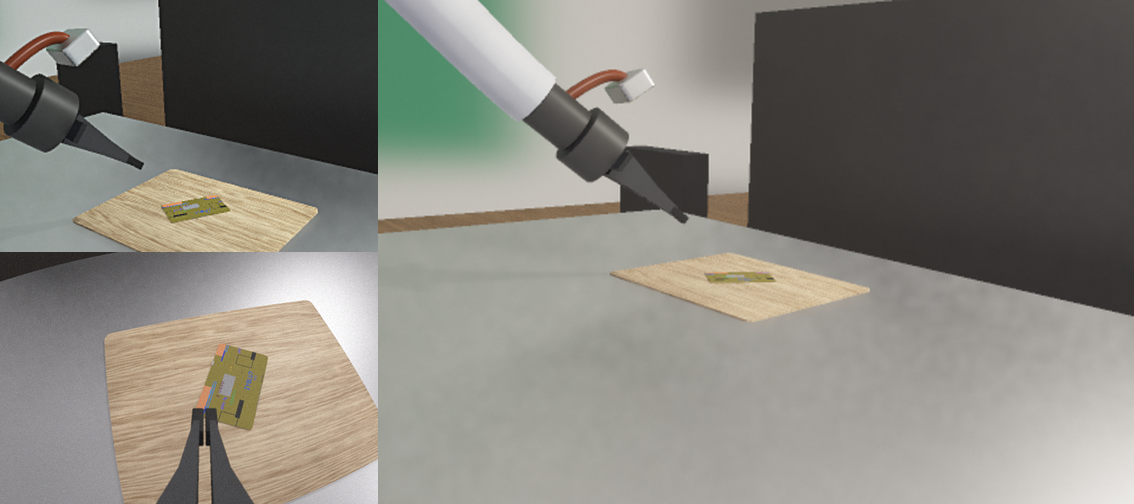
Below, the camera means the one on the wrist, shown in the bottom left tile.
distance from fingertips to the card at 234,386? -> 3.9 in.
